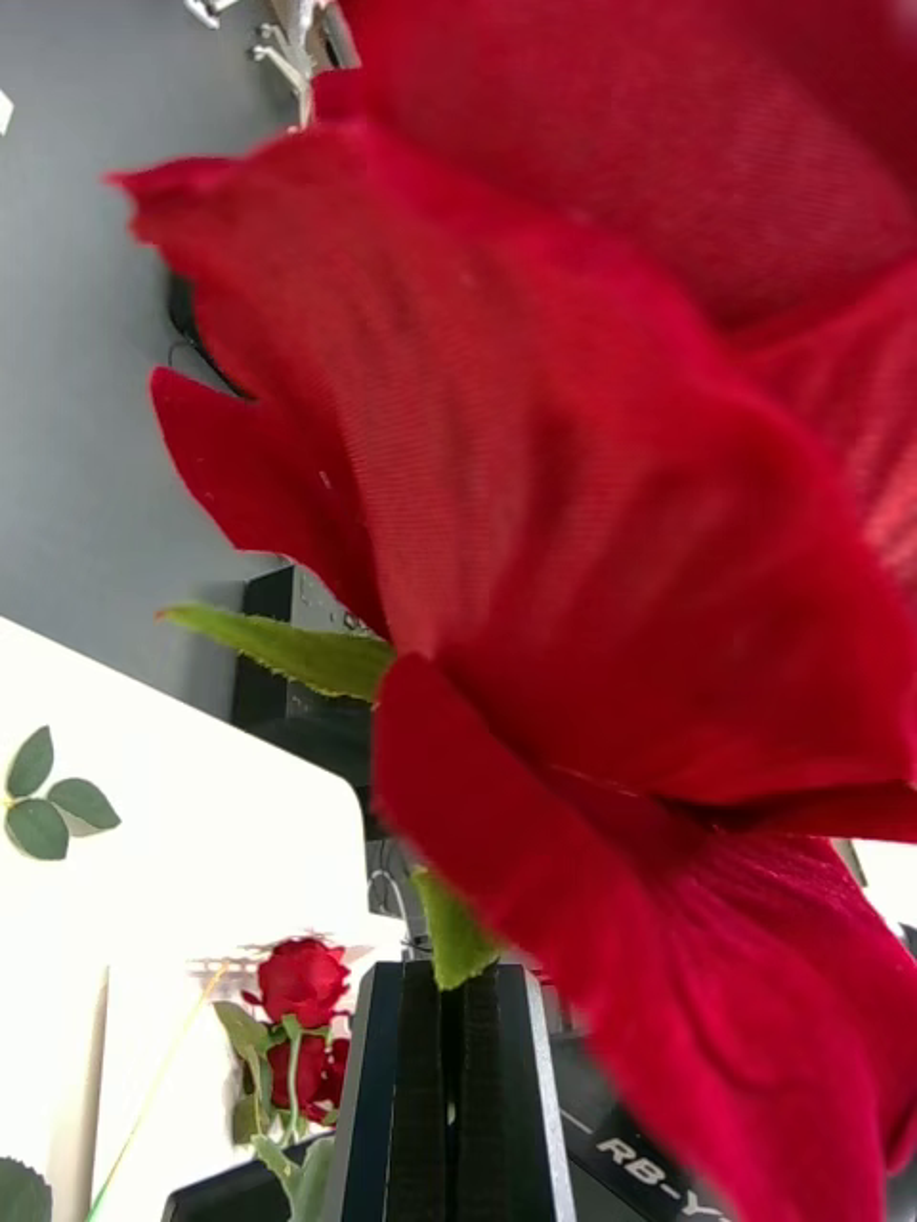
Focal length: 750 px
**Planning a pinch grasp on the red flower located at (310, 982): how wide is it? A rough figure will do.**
Close to 7 centimeters.

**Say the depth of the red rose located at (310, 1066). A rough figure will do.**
It's 60 centimeters away.

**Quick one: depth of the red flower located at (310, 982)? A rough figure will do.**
Approximately 60 centimeters.

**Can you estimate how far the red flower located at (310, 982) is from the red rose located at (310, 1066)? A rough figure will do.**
Close to 7 centimeters.

